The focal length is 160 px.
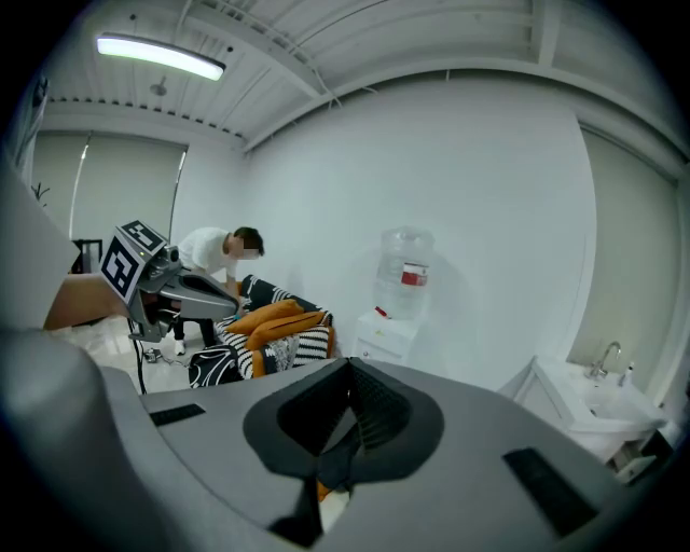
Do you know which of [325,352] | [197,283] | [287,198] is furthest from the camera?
[287,198]

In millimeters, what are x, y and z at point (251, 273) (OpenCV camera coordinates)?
(-1367, -60, 2105)

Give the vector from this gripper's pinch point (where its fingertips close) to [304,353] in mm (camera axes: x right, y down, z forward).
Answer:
(-285, 454, 905)

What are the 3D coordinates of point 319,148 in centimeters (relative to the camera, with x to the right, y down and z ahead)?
(-28.7, -130.3, 137.1)

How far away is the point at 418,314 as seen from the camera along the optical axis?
2.714 ft

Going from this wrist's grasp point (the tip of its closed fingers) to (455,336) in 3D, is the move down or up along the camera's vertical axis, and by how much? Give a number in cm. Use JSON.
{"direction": "down", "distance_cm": 29.5}

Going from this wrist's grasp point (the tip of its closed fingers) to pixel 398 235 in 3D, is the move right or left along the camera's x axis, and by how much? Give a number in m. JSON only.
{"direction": "right", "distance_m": 0.250}

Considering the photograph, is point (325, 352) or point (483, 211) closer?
point (483, 211)

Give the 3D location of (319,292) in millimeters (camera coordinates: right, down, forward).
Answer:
(-250, 134, 1405)

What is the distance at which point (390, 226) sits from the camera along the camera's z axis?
3.372ft

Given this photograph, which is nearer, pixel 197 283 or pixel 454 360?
pixel 197 283

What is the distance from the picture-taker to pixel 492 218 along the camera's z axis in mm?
686

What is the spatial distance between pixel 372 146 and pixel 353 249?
0.84 m

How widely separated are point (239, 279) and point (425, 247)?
2641mm

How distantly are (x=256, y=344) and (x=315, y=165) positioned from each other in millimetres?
1627

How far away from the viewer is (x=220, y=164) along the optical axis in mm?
1989

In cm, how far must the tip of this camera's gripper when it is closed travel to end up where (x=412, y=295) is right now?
70.2

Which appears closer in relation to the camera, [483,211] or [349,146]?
[483,211]

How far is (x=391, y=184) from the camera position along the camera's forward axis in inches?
39.53

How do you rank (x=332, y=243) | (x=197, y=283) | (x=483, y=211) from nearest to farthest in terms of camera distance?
(x=197, y=283) → (x=483, y=211) → (x=332, y=243)

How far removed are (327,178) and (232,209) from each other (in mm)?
2047

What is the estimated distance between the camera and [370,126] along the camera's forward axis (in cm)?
105.5

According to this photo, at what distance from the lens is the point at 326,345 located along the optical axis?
3.876 ft

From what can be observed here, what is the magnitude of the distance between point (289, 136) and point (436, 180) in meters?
1.99

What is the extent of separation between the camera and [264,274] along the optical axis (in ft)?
6.29

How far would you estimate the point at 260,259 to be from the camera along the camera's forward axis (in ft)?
6.45

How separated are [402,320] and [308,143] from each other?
1946 millimetres
